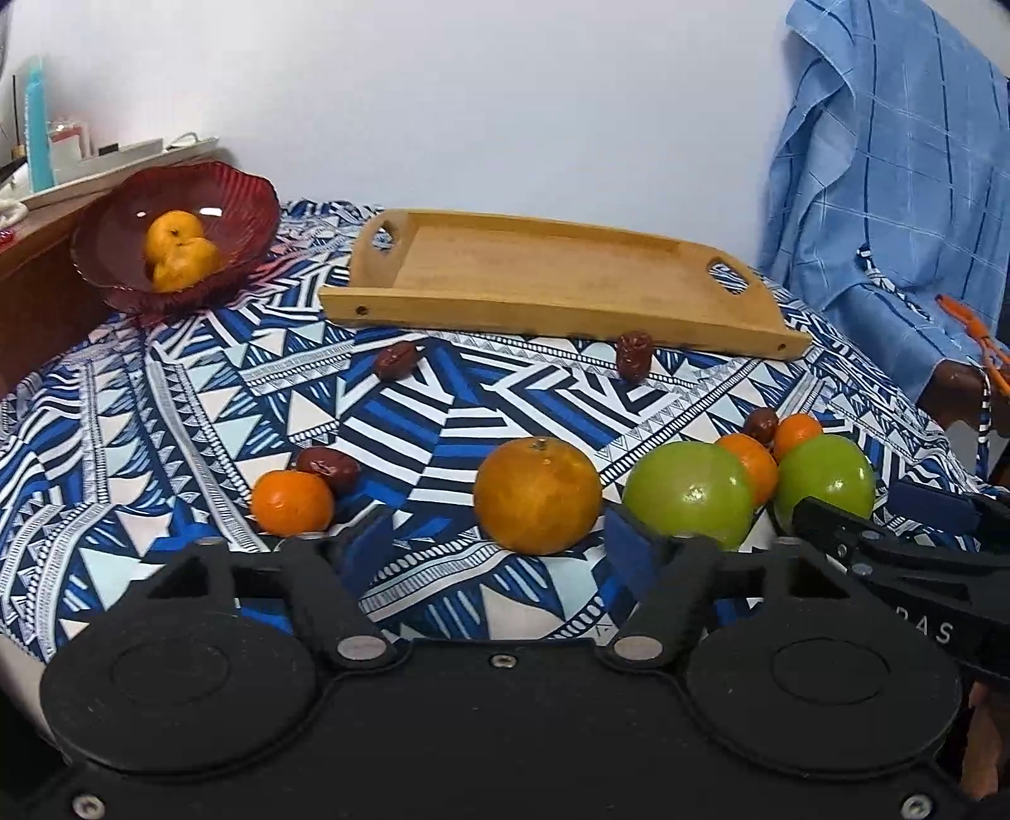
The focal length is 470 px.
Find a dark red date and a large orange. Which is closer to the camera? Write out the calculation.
Dark red date: at (636, 348), depth ≈ 27.9 cm
Large orange: at (538, 494), depth ≈ 16.9 cm
Depths: 16.9 < 27.9
Closer: large orange
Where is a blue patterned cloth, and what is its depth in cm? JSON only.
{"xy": [846, 180], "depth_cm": 55.3}
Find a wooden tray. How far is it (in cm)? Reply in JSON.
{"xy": [454, 272], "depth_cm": 39.2}
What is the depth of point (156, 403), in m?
0.228
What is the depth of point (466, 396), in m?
0.268
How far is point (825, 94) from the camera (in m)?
0.491
